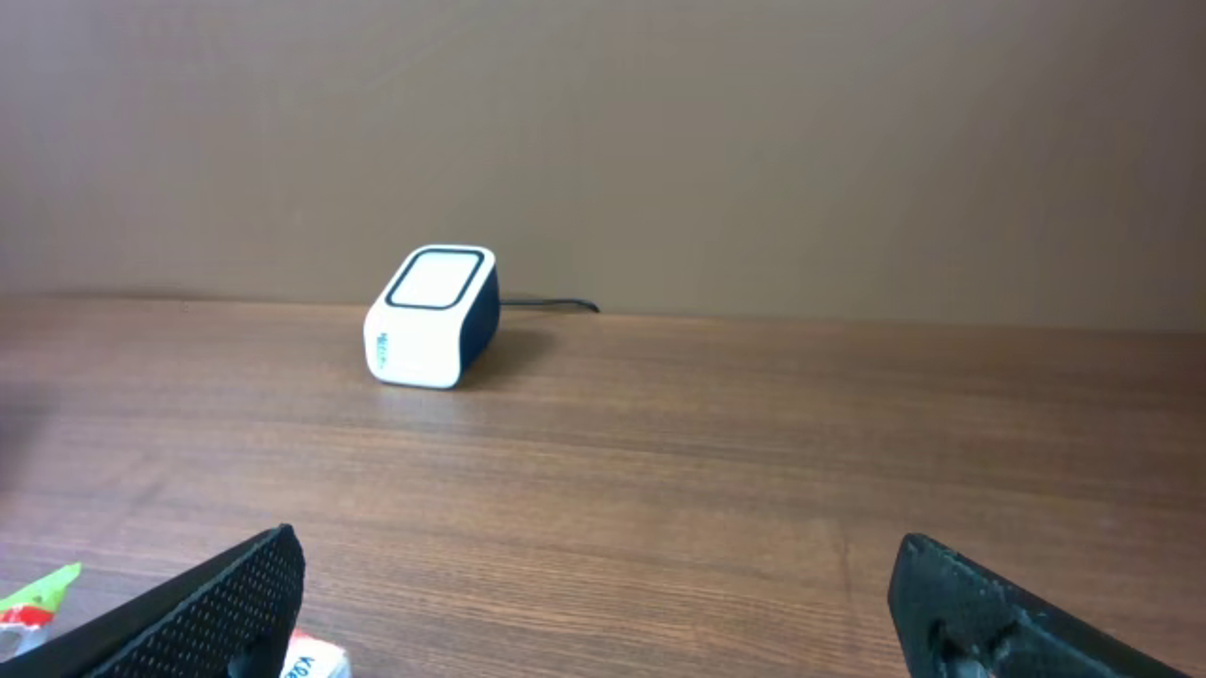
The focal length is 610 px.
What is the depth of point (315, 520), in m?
0.374
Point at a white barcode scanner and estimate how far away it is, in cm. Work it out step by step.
Position in the image: (434, 313)
Endpoints: (366, 316), (498, 316)
Span in the image = 498 - 366 = 132 px
Real span ≈ 11.2 cm
Distance from the camera = focal length · real span / span in the image = 610 · 11.2 / 132 = 51.8 cm
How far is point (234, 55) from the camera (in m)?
0.589
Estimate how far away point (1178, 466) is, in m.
0.385
